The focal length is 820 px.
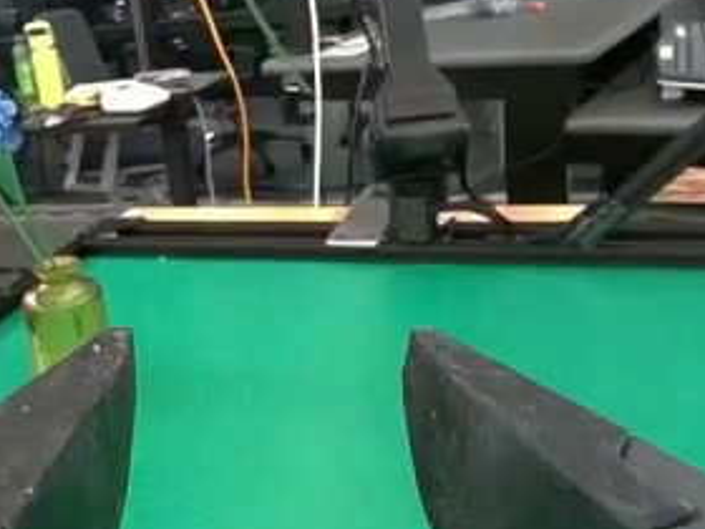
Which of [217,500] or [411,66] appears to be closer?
[217,500]

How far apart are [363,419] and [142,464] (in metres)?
0.152

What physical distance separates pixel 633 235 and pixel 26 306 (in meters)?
0.549

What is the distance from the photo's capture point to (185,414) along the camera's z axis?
1.920 ft

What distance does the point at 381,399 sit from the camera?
1.944ft

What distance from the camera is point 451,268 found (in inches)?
31.59

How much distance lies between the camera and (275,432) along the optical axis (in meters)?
0.560

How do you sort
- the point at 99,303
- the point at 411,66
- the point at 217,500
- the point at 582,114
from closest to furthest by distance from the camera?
the point at 217,500 → the point at 99,303 → the point at 411,66 → the point at 582,114

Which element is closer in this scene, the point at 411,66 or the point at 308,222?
the point at 411,66

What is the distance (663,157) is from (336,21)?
61.1cm

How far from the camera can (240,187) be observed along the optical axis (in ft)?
9.399

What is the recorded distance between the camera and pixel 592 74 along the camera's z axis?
108.5cm

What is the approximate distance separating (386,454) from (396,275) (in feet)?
0.926

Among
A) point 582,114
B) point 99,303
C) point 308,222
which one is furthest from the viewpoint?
point 582,114

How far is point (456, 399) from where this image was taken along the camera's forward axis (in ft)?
0.304

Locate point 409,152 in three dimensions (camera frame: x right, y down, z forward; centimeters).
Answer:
(4.9, -10.3, 76.0)

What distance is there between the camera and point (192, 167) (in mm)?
2628

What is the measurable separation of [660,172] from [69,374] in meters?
0.737

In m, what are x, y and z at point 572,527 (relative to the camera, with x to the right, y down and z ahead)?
(0.018, 0.022, 0.073)

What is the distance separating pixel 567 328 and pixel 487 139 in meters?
0.452

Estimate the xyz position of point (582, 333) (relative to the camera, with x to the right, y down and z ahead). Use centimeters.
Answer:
(17.0, 5.2, 66.4)

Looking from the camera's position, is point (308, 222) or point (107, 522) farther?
point (308, 222)

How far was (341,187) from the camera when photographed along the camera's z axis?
122.9 cm
